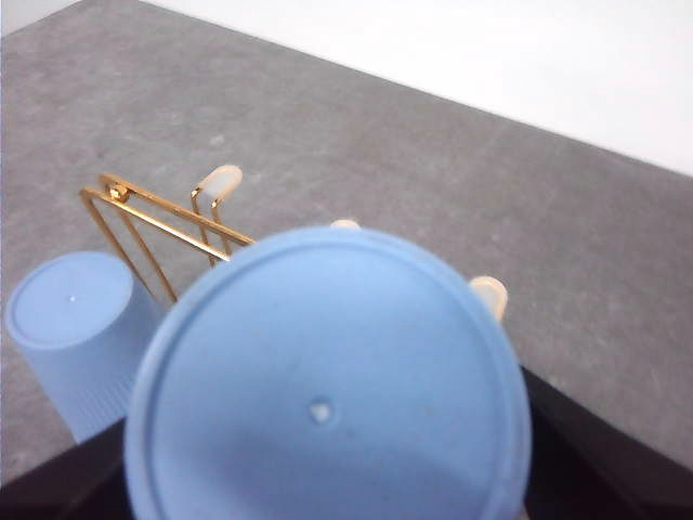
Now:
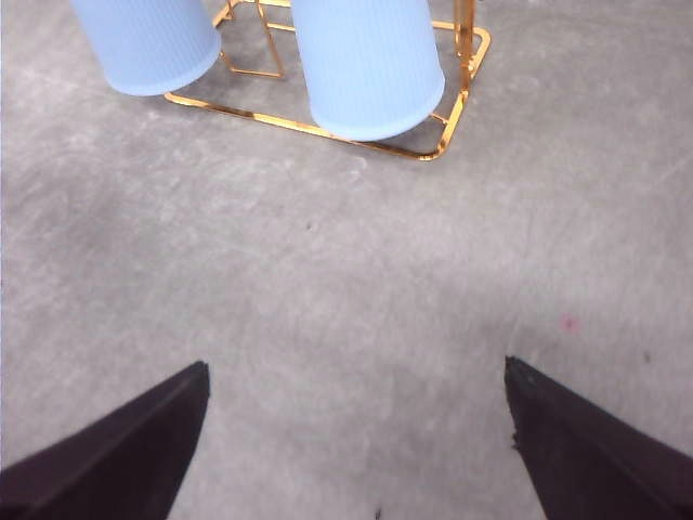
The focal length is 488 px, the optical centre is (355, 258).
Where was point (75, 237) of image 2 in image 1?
out of view
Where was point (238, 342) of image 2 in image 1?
out of view
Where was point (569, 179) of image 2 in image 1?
out of view
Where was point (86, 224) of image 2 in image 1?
out of view
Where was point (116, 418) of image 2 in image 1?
on the gripper
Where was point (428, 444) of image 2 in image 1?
out of view
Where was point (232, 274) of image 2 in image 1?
out of view
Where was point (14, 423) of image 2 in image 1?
out of view
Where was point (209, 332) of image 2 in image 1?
out of view
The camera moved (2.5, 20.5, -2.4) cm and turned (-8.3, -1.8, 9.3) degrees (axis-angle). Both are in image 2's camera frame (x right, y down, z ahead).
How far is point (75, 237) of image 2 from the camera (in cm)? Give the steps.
In image 1: out of view, so can't triangulate
Estimated depth ≈ 32.9 cm
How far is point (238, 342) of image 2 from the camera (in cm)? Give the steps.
In image 1: out of view, so can't triangulate
Estimated depth ≈ 27.4 cm
